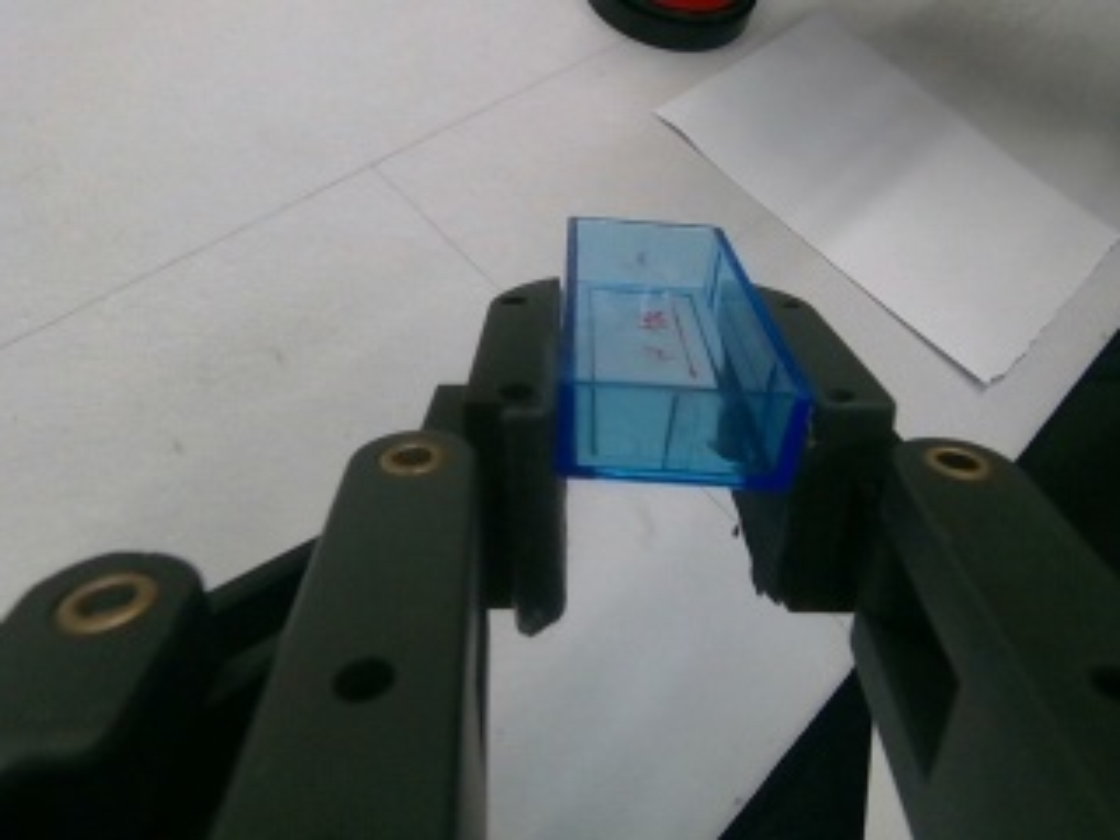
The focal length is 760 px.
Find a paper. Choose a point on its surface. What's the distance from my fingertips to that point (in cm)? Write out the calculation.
Where the fingertips would meet: pixel (625, 387), depth ≈ 10.8 cm
Paper: pixel (922, 211), depth ≈ 26.9 cm
Ahead = object depth - fingertip depth = 26.9 - 10.8 = 16.1 cm
Right of the fingertips ≈ 11.3 cm
Down from the fingertips ≈ -7.0 cm
Total distance = √(ahead² + right² + down²) = √(16.1² + 11.3² + (-7.0)²) = 20.9 cm
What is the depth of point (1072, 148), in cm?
30.3
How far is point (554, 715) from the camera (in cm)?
16.8
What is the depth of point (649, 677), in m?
0.176
